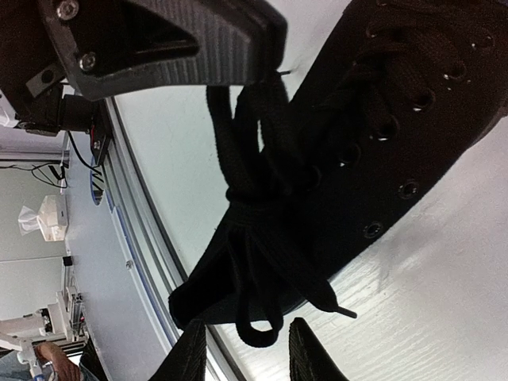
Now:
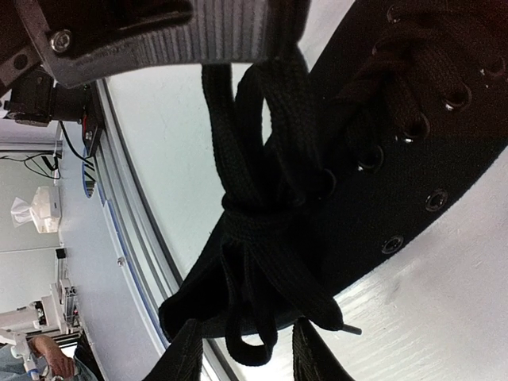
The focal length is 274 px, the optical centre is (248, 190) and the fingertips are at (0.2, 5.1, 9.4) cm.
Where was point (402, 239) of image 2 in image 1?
[381, 225]
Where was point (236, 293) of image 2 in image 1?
[242, 276]
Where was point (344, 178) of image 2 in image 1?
[327, 173]
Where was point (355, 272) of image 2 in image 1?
[342, 256]
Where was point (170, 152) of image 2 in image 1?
[176, 159]
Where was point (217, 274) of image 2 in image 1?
[222, 263]
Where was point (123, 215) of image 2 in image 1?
[131, 220]
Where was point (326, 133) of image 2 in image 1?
[312, 135]
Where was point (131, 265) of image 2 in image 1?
[139, 267]
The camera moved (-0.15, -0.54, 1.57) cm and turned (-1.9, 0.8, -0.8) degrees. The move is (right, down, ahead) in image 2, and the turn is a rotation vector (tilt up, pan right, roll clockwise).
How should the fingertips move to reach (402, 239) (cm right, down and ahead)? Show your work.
Match in image 1: (381, 225)
Lens distortion: too large to triangulate
Depth by eye ≈ 7.6 cm
Right of the camera ≈ 4.8 cm
Down from the camera ≈ 1.5 cm
From the fingertips = (right, down, depth) − fingertips = (4.8, 1.5, 7.6) − (0.2, 5.1, 9.4) = (4.6, -3.6, -1.8) cm
Is that point where the fingertips would close? no
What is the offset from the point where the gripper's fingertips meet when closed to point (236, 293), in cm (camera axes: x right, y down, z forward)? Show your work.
Match in image 1: (242, 276)
Lens distortion: small
Corrected for the turn = (242, 276) rotated by (1.9, -0.8, 0.8) degrees = (237, 266)
Disparity in y = 266 − 293 = -27 px
Pixels from centre = 266 − 190 = 76 px
Depth = (focal length × move down − pixels from centre × move ahead) / disparity = (274 × (-0.54) − 76 × 1.57) / (-27) = (-147.96 − 119.32) / (-27) = -267.28 / (-27) = 9.9 cm
Right of the camera ≈ -0.4 cm
Down from the camera ≈ 3.9 cm
From the fingertips = (right, down, depth) − fingertips = (-0.4, 3.9, 9.9) − (0.2, 5.1, 9.4) = (-0.6, -1.2, 0.5) cm
Is that point where the fingertips would close? maybe
